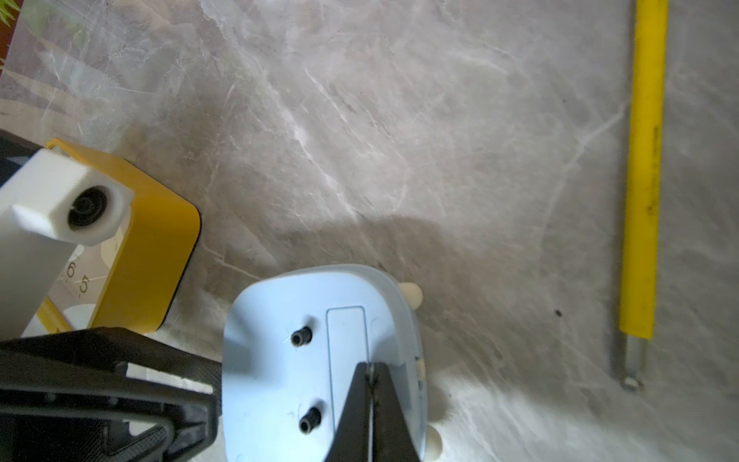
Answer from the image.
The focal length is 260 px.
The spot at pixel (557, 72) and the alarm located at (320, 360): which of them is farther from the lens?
the spot at pixel (557, 72)
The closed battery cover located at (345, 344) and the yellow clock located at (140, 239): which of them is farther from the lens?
the yellow clock
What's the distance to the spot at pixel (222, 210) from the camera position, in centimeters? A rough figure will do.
19cm
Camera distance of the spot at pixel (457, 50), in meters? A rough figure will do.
0.15m
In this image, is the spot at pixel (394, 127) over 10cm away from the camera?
yes
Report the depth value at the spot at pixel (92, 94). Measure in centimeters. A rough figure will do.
28cm
